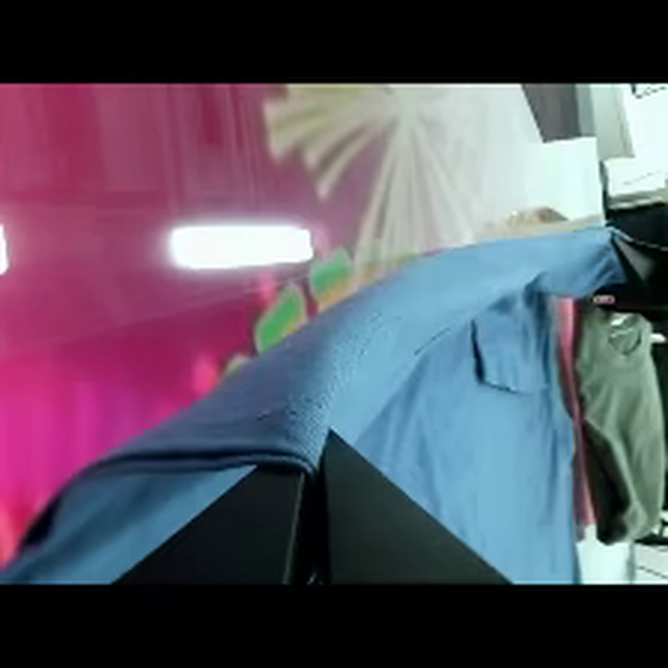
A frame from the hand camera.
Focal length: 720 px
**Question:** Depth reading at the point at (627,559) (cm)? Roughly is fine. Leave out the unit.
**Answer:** 118

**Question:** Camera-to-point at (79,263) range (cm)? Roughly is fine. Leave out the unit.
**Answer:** 26

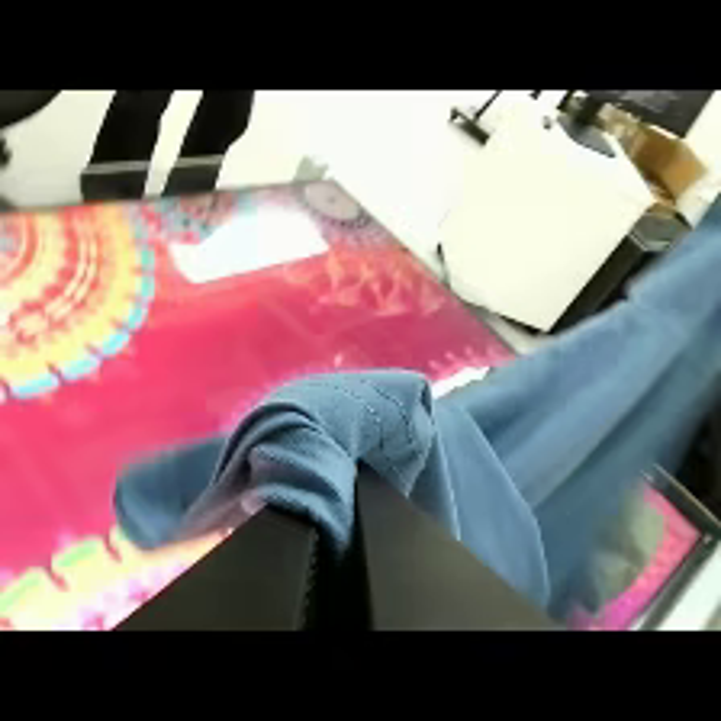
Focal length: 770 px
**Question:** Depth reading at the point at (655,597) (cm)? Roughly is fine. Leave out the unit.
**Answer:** 104

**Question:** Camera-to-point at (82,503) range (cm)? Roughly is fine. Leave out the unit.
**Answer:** 76

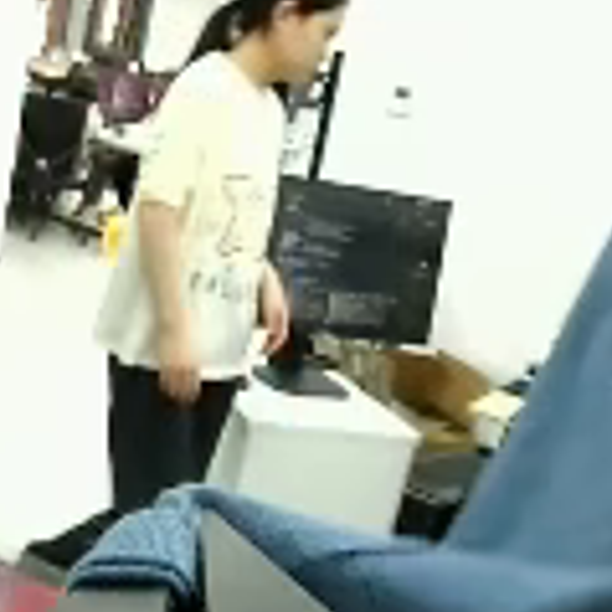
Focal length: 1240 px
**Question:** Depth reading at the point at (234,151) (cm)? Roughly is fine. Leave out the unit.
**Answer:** 206

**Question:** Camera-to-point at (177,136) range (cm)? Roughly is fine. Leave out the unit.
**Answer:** 201

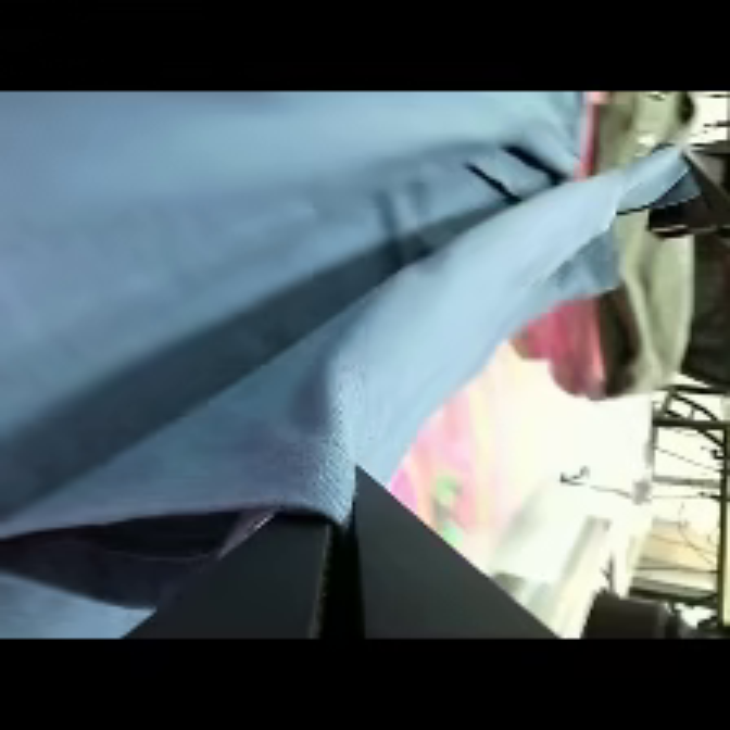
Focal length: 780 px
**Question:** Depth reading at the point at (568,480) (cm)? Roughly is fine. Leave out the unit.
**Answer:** 83

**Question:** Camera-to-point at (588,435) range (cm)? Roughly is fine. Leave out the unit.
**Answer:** 90

